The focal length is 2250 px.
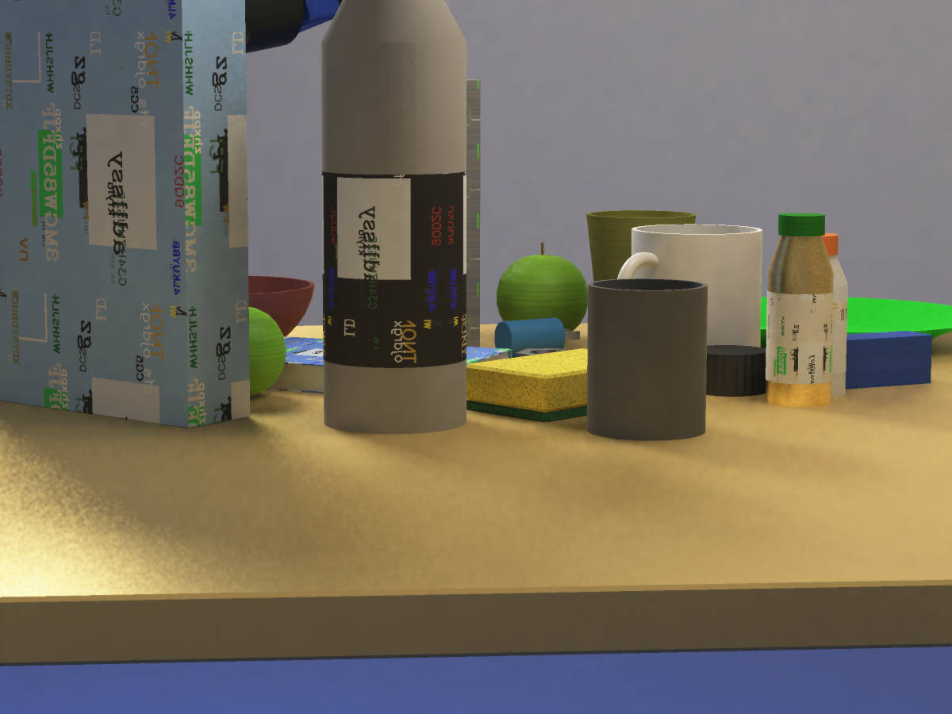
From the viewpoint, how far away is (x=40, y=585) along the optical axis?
96.4 cm

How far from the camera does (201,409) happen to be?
1371 mm

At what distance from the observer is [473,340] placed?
173.0 centimetres

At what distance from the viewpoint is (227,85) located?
1.36 metres

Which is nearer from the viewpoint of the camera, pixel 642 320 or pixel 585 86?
pixel 642 320

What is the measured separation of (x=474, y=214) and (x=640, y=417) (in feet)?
1.42

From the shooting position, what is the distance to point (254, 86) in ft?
14.39

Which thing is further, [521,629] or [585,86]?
[585,86]

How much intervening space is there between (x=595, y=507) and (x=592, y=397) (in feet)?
0.72

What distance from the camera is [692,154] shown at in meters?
4.10

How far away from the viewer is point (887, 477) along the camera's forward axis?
1.21 metres

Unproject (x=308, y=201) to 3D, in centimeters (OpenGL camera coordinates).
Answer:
(-32.7, 30.2, -437.6)

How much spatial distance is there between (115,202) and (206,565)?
0.43 metres

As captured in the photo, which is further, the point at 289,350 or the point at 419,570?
the point at 289,350

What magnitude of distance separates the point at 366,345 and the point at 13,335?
260mm

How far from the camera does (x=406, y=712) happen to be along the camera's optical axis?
2935mm

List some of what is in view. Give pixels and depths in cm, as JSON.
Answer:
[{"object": "cap", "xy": [735, 370], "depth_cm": 149.1}, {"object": "mug", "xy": [646, 358], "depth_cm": 131.7}]

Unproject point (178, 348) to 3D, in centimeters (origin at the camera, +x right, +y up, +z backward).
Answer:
(-18.0, 0.5, -136.2)
